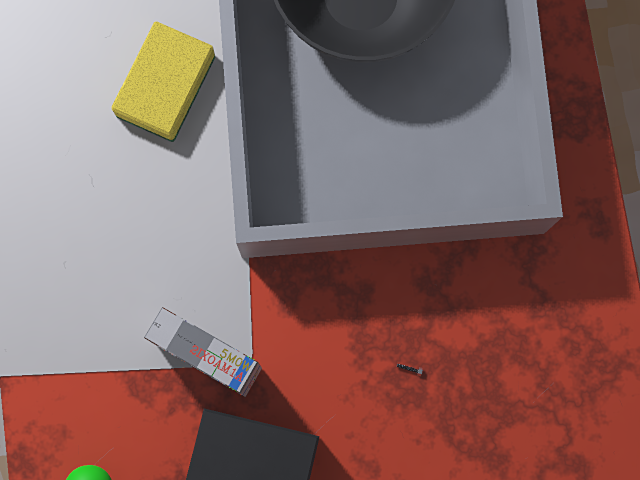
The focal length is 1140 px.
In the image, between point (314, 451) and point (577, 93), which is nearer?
point (314, 451)

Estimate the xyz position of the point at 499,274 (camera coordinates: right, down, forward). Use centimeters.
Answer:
(15.3, 2.9, 97.3)

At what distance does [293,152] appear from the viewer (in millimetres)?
986

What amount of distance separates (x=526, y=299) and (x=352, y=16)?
29.0 centimetres

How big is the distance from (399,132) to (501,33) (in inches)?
5.06

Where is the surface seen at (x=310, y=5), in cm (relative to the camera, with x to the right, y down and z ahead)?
(-0.8, -20.6, 100.0)

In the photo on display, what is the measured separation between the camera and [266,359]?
0.959m

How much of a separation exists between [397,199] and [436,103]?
9.3cm

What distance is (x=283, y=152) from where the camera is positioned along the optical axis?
0.986 m

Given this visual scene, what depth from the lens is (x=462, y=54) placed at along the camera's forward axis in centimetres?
100.2

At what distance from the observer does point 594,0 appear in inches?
71.82

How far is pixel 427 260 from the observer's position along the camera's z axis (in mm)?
974

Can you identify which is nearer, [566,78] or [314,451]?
[314,451]

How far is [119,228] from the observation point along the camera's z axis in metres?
0.976

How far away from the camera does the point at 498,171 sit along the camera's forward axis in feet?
3.228

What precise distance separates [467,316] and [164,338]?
260mm
